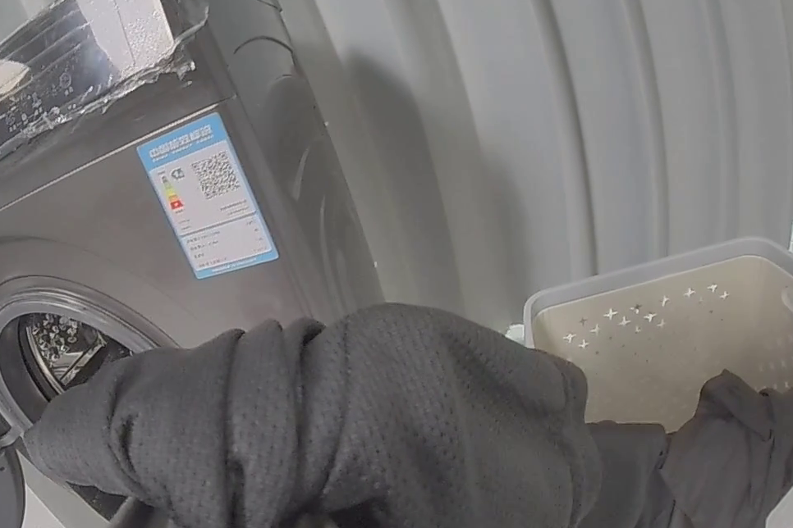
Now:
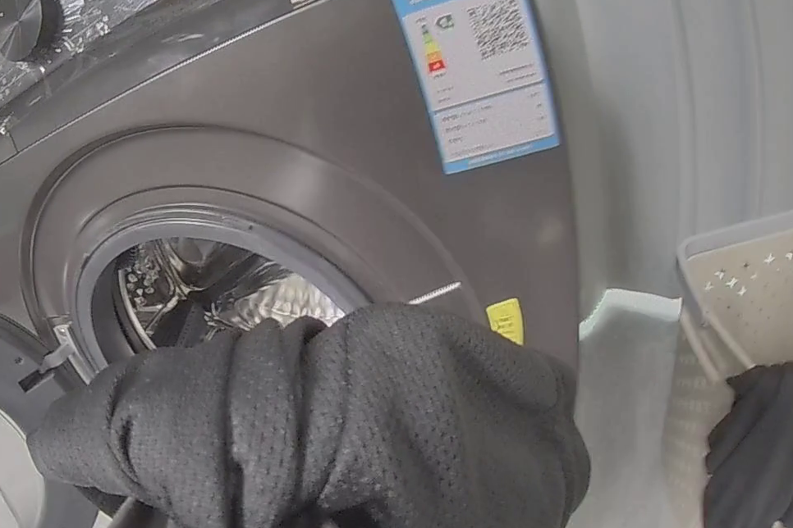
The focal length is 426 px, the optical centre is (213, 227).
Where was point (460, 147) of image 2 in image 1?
[203, 260]
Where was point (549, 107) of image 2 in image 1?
[265, 230]
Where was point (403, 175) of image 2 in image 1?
[171, 278]
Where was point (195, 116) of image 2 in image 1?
[37, 231]
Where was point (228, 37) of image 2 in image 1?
[47, 181]
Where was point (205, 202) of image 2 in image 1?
[57, 288]
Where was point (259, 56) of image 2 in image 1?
[68, 195]
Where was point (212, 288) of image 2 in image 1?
hidden
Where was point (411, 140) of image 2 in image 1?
[170, 255]
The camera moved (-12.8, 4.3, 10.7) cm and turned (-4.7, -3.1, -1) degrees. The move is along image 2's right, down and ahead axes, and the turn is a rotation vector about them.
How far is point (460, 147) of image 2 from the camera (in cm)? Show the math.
Match in image 1: (203, 260)
Lens distortion: too large to triangulate
Depth by eye ≈ 21.7 cm
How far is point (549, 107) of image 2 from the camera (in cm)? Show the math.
Match in image 1: (265, 230)
Lens distortion: too large to triangulate
Depth by eye ≈ 18.8 cm
